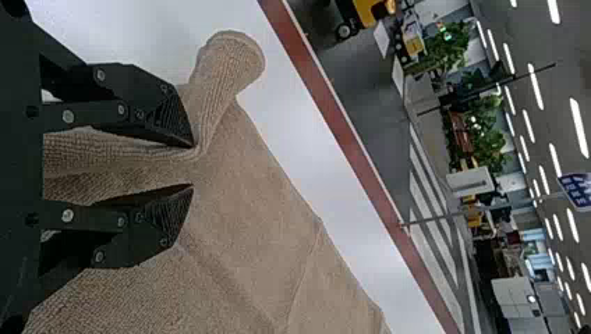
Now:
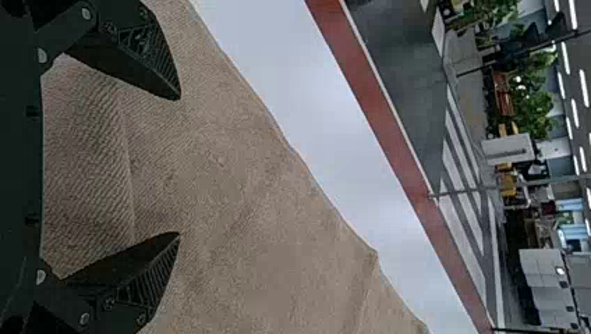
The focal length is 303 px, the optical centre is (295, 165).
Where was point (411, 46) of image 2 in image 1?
[375, 89]
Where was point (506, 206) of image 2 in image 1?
[474, 237]
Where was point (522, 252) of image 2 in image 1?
[494, 282]
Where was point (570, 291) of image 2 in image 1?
[543, 319]
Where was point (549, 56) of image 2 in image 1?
[497, 99]
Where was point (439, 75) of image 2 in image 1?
[402, 114]
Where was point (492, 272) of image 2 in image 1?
[468, 302]
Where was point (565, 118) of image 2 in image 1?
[517, 154]
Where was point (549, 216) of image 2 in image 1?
[515, 245]
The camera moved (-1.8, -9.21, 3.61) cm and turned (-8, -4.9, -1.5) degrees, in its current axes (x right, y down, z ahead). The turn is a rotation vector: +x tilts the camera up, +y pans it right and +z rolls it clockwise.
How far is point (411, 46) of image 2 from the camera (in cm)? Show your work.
In image 1: (375, 89)
Lens distortion: small
With the camera's turn undone = (375, 89) rotated by (8, 4.9, 1.5) degrees = (411, 42)
Disparity in y = 42 - 46 = -4 px, too small to triangulate
Depth by eye ≈ 421.5 cm
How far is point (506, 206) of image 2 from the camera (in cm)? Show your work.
In image 1: (474, 237)
Lens distortion: small
With the camera's turn undone = (474, 237) rotated by (8, 4.9, 1.5) degrees = (504, 201)
Disparity in y = 201 - 206 = -5 px, too small to triangulate
Depth by eye ≈ 736.7 cm
